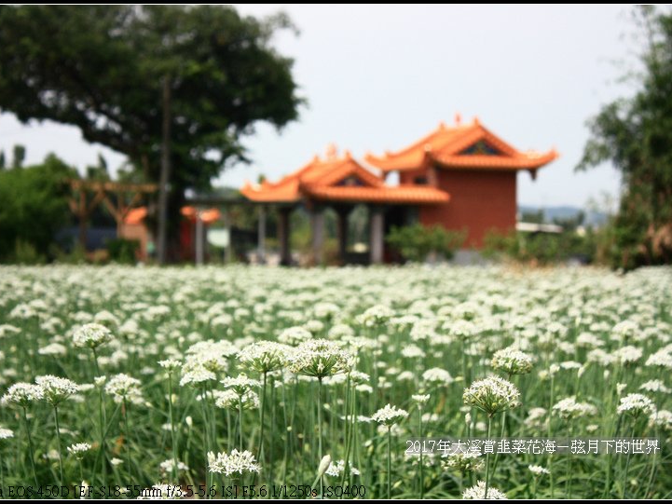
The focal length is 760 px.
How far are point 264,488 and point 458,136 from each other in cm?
2856

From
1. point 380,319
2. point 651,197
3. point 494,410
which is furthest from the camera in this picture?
point 651,197

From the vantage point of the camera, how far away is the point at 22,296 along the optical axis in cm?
788

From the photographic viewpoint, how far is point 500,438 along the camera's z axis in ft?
10.1

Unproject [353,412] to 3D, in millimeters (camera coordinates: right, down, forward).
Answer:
(65, 590, 2781)

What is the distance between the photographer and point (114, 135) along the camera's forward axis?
1152 inches

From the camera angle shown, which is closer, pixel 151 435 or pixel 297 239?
pixel 151 435

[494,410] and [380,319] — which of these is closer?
[494,410]

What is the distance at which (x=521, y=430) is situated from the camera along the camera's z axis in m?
3.83

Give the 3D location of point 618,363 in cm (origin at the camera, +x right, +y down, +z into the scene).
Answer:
(155, 61, 414)

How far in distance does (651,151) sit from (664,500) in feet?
61.7

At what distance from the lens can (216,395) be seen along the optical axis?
306 centimetres

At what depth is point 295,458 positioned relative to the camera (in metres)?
3.47

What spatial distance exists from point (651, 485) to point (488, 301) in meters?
2.11

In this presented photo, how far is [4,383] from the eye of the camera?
4779mm

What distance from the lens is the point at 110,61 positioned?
2679 cm

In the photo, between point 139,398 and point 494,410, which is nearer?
point 494,410

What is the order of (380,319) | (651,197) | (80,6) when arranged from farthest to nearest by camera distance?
1. (80,6)
2. (651,197)
3. (380,319)

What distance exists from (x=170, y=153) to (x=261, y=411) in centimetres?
2597

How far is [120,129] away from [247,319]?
24175 mm

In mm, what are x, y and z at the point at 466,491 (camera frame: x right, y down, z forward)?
(450, 826, 2607)

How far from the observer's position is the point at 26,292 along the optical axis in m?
8.29

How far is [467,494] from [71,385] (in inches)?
56.1
